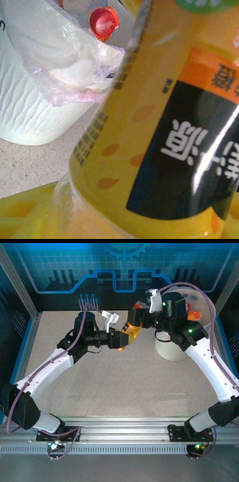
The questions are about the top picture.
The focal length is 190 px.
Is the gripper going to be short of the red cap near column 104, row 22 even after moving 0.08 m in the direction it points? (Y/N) Y
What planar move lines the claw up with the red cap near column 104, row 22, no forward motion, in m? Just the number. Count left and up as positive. (0.028, 0.071)
